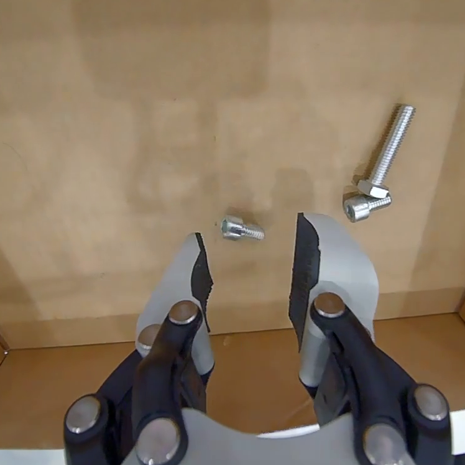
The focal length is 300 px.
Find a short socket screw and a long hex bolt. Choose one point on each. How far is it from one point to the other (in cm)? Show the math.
Short socket screw: at (242, 229), depth ≈ 14.7 cm
Long hex bolt: at (390, 147), depth ≈ 12.8 cm
Offset in the image plane ≈ 7.5 cm
Depth offset = 14.7 - 12.8 = 1.9 cm
Straight-line distance = sqrt(offset in the image plane^2 + depth offset^2) = sqrt(7.5^2 + 1.9^2) = 7.7 cm
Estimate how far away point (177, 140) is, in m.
0.127
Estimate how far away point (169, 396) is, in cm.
6.5
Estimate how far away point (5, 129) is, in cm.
11.9
